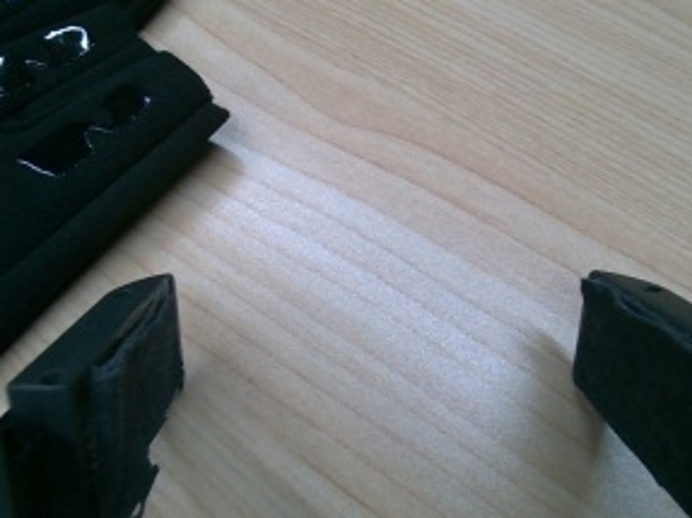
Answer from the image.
[request] Camera distance of the surface at (529, 177) (inches)?
[reply] The camera is 5.1 inches from the surface at (529, 177).
[request] which one is more distant the surface at (249, 90) or the surface at (186, 422)
[reply] The surface at (249, 90).
[request] How much distance separates the camera from the surface at (582, 473) (inches)?
[reply] That's 3.8 inches.
[request] What's the length of the vector from the surface at (186, 422) to the surface at (244, 203) (inches)?
[reply] Roughly 2.0 inches.
[request] does the surface at (39, 191) exceed 2 inches in distance from the camera
[reply] yep
